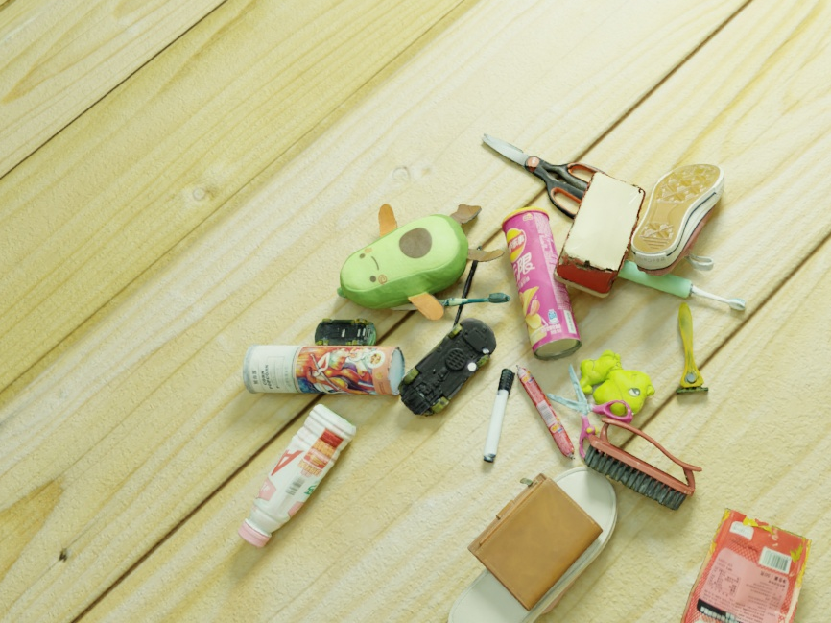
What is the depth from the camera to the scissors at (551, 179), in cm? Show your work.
Edges: (482, 138), (585, 191)
Physical size parallel to the image plane ≈ 17.8 cm
Size in the image = √((585 - 482)² + (191 - 138)²) = 116 px
Focal length ≈ 880 px
Depth = focal length · physical size / size in the image = 880 · 17.8 / 116 = 135.0 cm
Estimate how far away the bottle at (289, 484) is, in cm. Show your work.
Edges: (338, 414), (249, 544)
Physical size parallel to the image plane ≈ 21.1 cm
Size in the image = √((338 - 249)² + (544 - 414)²) = 158 px
Depth = focal length · physical size / size in the image = 880 · 21.1 / 158 = 117.5 cm
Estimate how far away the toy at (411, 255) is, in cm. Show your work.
Edges: (349, 256), (502, 255)
Physical size parallel to the image plane ≈ 22.2 cm
Size in the image = √((502 - 349)² + (256 - 255)²) = 153 px
Depth = focal length · physical size / size in the image = 880 · 22.2 / 153 = 127.7 cm
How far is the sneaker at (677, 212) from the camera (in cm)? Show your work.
Edges: (705, 163), (643, 271)
Physical size parallel to the image plane ≈ 17.4 cm
Size in the image = √((705 - 643)² + (271 - 163)²) = 125 px
Depth = focal length · physical size / size in the image = 880 · 17.4 / 125 = 122.5 cm
